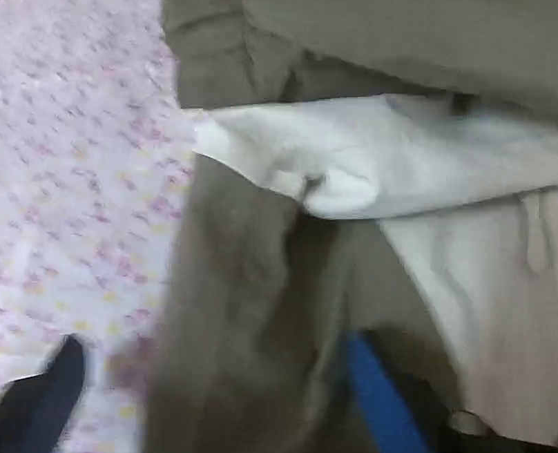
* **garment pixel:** column 256, row 411
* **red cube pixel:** can't see any red cube
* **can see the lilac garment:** false
